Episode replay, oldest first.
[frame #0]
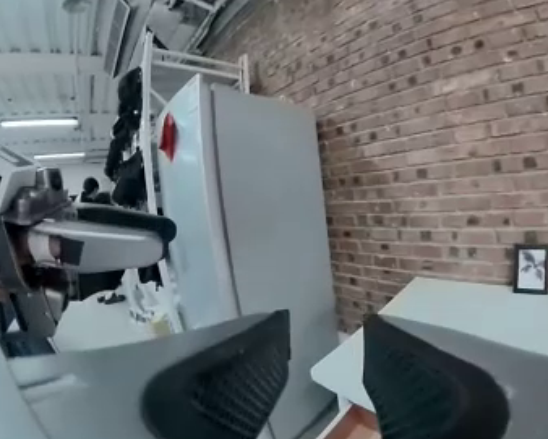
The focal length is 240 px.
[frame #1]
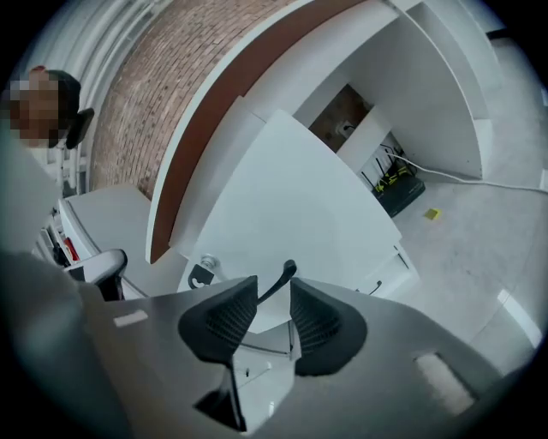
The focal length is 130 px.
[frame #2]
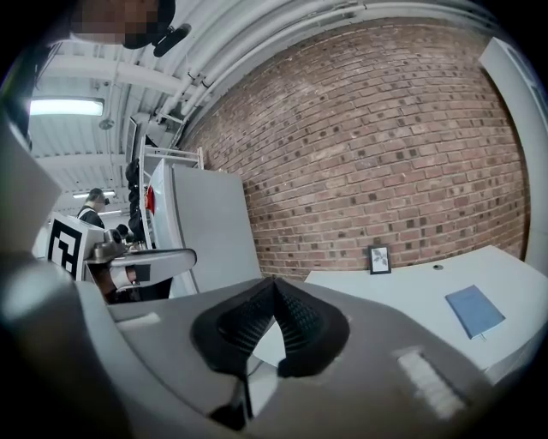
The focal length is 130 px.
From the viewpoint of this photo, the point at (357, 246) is 62.1 cm away.
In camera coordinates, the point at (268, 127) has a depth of 81.2 cm.
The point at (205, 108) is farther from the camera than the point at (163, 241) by 65.5 cm.
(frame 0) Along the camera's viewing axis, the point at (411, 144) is 74.5 cm out.
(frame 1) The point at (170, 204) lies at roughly 17.5 cm from the camera.
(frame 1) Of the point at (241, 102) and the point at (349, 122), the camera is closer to the point at (241, 102).
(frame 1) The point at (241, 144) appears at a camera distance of 16.7 cm.
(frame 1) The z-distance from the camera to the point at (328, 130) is 63.0 cm.
